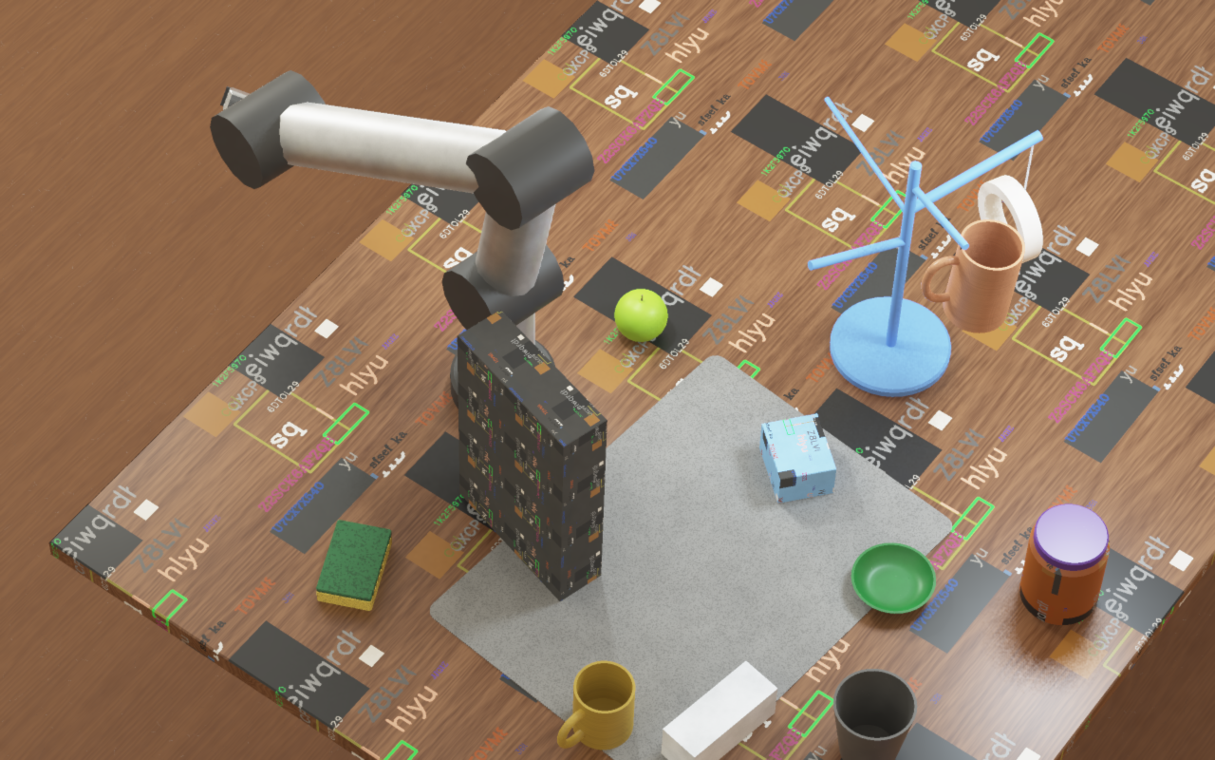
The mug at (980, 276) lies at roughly 404 cm from the camera.
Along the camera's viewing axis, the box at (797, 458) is 417 cm out.
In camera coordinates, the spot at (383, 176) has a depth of 398 cm.
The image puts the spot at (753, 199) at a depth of 447 cm.
